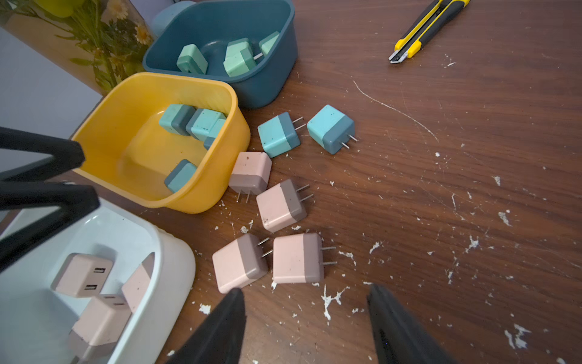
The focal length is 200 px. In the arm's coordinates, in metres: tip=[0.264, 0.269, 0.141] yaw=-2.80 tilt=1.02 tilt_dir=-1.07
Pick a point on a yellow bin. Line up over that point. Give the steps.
Yellow bin: pixel (176, 78)
Spot straight below the gripper: (332, 306)
Gap right in the picture ≈ -0.197 m
Gap up in the picture ≈ 0.265 m
Picture right, in the arm's axes = (cos(yaw), sin(yaw)) = (cos(-2.80), sin(-2.80)) = (-0.942, -0.335)
Picture up, in the arm's axes = (-sin(yaw), cos(yaw)) = (0.335, -0.942)
Move = gap right × picture right + gap up × picture up = -0.197 × (-0.942, -0.335) + 0.265 × (0.335, -0.942) = (0.274, -0.184) m
Goal = tip + move = (0.264, 0.269) + (0.274, -0.184) = (0.538, 0.085) m
Length of the move = √(0.274² + (-0.184)²) = 0.330 m
Already lined up (within 0.02 m)? 0.330 ≥ 0.02, so no
